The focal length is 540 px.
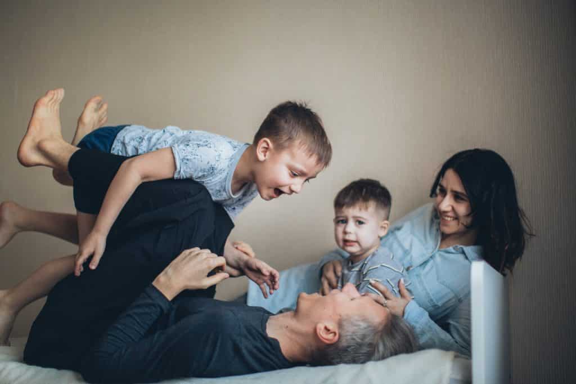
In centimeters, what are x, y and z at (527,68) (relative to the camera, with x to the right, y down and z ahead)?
(81, -42, 185)

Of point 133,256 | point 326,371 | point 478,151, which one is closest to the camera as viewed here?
point 326,371

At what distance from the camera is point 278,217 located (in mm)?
2279

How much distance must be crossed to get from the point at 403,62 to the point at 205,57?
2.86 ft

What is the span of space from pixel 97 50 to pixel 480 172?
182 cm

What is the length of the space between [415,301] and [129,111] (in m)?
1.57

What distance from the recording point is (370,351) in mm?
1111

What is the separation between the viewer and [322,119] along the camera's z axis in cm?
218

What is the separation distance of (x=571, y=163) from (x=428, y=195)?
1.58 feet

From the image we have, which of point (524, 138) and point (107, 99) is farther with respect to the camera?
point (107, 99)

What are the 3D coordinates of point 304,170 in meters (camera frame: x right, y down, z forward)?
(0.04, -0.06, 1.46)

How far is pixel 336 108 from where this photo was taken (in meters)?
2.17

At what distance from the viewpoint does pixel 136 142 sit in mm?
1615

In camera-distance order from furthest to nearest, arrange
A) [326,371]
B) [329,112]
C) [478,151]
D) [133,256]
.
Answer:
[329,112], [478,151], [133,256], [326,371]

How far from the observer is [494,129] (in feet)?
6.21

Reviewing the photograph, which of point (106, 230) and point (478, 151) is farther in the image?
point (478, 151)

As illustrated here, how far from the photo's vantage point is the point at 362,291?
4.87 feet

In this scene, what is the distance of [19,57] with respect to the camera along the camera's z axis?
2562 millimetres

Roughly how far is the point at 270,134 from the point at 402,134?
0.75 m

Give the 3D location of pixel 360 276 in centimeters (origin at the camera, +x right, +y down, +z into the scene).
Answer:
(21, 25, 160)

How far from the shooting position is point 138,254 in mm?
1228

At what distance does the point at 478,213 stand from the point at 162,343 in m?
0.99
